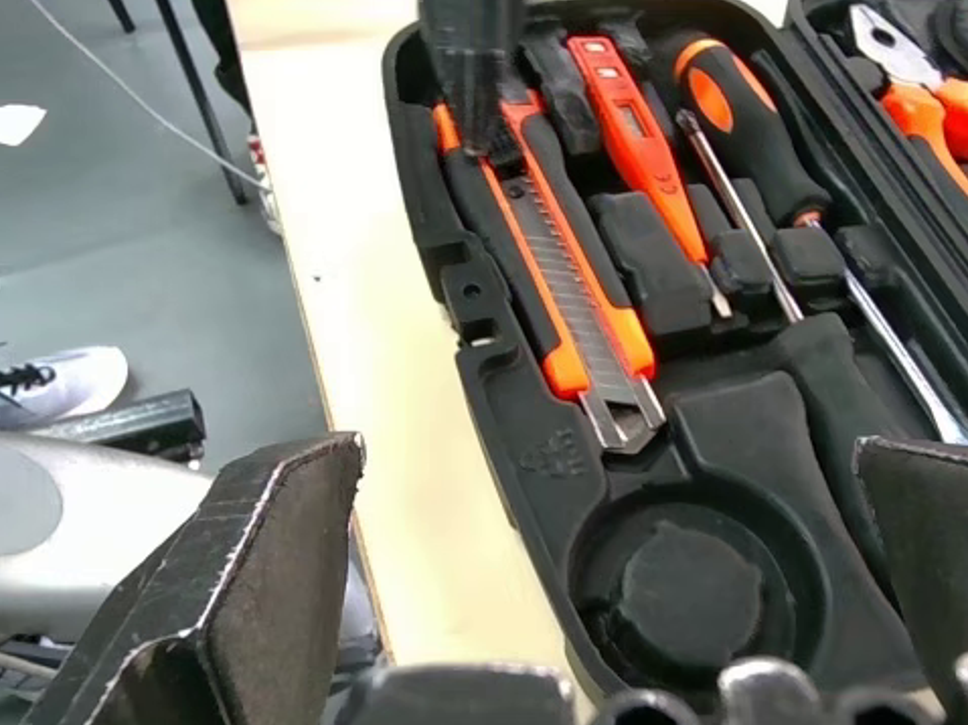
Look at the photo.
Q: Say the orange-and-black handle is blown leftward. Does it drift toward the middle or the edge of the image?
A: the middle
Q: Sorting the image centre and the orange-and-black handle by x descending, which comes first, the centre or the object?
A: the object
